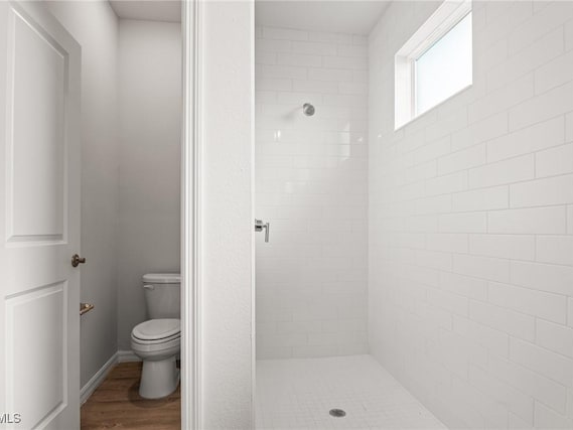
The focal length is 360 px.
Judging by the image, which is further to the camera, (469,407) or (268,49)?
(268,49)

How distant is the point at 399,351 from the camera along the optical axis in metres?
2.48

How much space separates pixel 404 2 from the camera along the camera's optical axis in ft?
7.92

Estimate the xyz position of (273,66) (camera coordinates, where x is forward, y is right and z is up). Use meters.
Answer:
(2.85, -0.11, 1.17)

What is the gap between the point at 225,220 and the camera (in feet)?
3.84

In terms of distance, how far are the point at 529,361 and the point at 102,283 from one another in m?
2.42

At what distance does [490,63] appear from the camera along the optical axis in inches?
64.8

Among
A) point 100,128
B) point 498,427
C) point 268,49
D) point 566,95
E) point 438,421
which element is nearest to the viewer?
point 566,95

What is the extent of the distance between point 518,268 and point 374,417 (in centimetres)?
116

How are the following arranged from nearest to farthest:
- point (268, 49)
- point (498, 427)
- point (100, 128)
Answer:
point (498, 427)
point (100, 128)
point (268, 49)

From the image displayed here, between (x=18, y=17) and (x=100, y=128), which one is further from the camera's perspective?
(x=100, y=128)

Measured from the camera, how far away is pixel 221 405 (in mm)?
1174

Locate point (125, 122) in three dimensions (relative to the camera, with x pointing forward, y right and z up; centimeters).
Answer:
(278, -127, 73)

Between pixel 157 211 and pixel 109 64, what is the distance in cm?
113

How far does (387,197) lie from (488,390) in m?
1.39

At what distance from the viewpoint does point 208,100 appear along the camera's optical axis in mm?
1167

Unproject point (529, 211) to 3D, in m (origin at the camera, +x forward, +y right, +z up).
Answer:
(1.43, 0.93, 0.01)

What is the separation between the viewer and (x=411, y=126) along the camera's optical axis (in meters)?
2.33

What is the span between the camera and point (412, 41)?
2.39 metres

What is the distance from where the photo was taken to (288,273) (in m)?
2.89

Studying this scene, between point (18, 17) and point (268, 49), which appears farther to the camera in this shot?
point (268, 49)

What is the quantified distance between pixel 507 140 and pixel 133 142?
2484mm

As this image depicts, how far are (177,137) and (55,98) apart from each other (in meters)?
1.34
